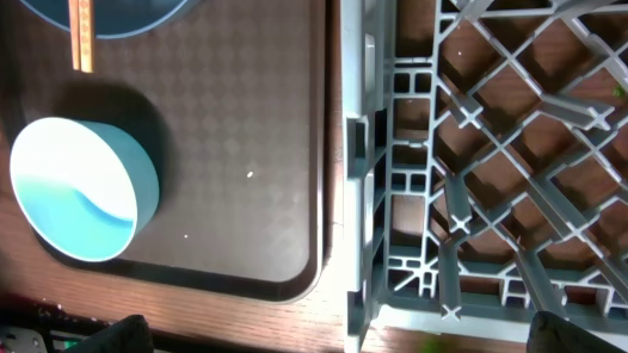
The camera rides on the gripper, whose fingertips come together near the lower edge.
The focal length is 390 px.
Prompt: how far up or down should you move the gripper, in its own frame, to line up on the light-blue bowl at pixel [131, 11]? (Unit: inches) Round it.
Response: In the gripper's own frame, the vertical correction needed to align with the light-blue bowl at pixel [131, 11] is 3 in up.

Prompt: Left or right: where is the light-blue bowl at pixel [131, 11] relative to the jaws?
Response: Left, as far as I can tell.

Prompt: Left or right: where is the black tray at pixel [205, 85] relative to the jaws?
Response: Left, as far as I can tell.

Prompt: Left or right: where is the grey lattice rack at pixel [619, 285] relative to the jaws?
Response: Right, as far as I can tell.

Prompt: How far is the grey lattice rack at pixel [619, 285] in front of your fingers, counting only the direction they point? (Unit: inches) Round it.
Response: 5 in more.

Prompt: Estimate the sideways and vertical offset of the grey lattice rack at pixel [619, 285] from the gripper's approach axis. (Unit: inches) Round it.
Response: Move the gripper 7 in right and 3 in down.

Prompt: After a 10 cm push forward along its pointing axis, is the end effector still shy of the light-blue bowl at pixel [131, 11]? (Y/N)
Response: Y

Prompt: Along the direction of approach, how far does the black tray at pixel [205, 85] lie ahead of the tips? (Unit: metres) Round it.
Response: About 0.24 m.

